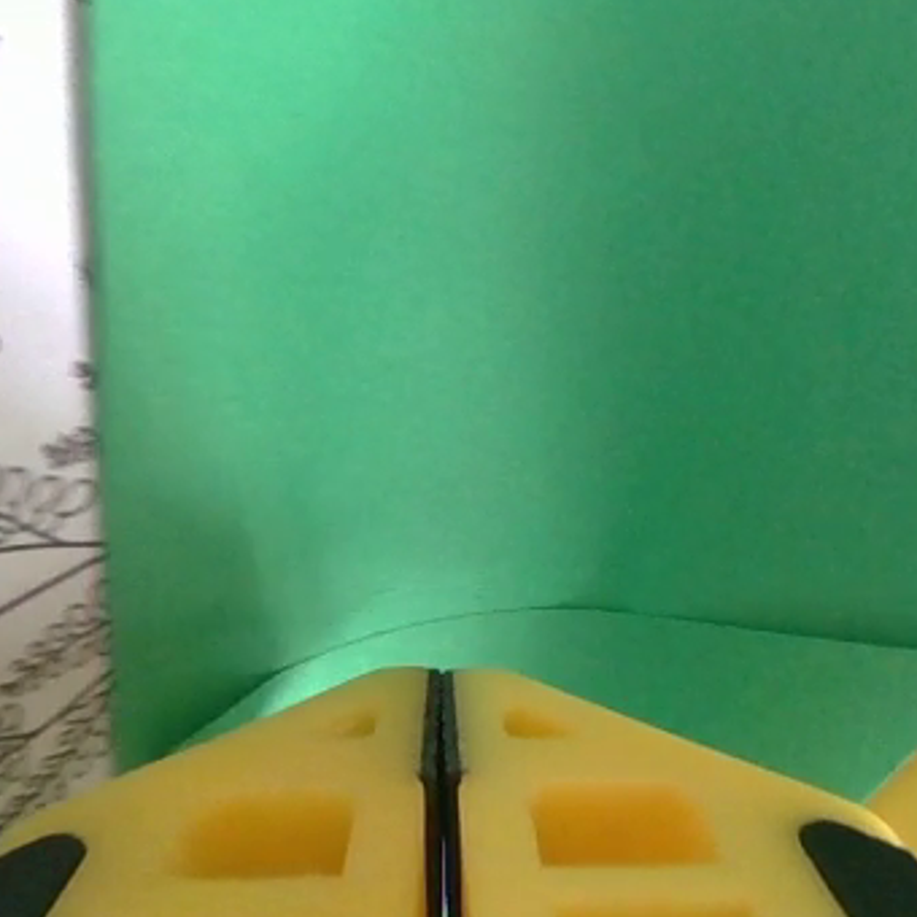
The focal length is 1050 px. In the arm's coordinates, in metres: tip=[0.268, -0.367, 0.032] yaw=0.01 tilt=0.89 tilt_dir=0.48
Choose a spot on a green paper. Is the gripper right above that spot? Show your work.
Green paper: at (548, 276)
Going straight down, the gripper lands at: (333, 671)
Error right in the image ≈ 0.023 m
Error up in the image ≈ 0.038 m
Image right, in the arm's axes = (cos(yaw), sin(yaw)) = (cos(0.01), sin(0.01)) = (1.000, 0.010)
Image up, in the arm's axes = (-sin(yaw), cos(yaw)) = (-0.010, 1.000)
Move = error right * image right + error up * image up = 0.023 * (1.000, 0.010) + 0.038 * (-0.010, 1.000) = (0.023, 0.038) m
Goal = tip + move = (0.268, -0.367) + (0.023, 0.038) = (0.291, -0.329) m
Distance to move = sqrt(0.023^2 + 0.038^2) = 0.044 m
Lined up (within 0.02 m)? 0.044 >= 0.02, so no
